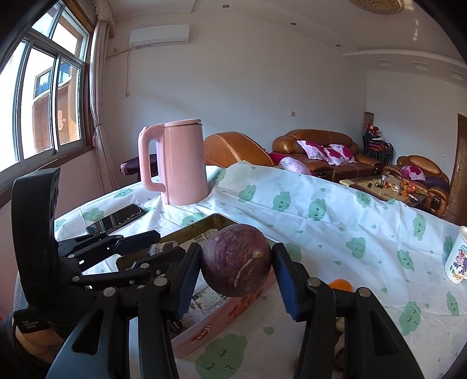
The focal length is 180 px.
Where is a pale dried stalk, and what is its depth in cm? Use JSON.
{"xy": [242, 270], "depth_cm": 9.3}
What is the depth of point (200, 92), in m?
2.07
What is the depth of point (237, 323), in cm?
17.6
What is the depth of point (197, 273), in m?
0.10
